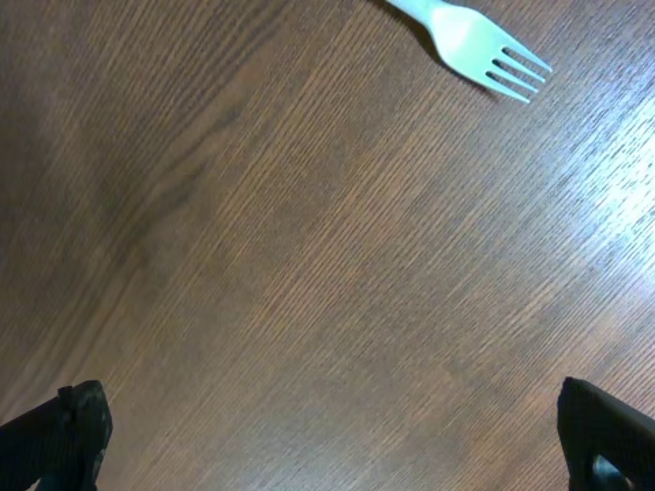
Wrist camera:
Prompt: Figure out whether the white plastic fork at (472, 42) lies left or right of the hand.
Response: right

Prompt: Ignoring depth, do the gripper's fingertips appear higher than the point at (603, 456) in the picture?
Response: yes

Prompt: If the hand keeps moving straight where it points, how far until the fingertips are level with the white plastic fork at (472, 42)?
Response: 15.4 centimeters

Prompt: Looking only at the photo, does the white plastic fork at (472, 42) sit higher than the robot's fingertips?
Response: yes

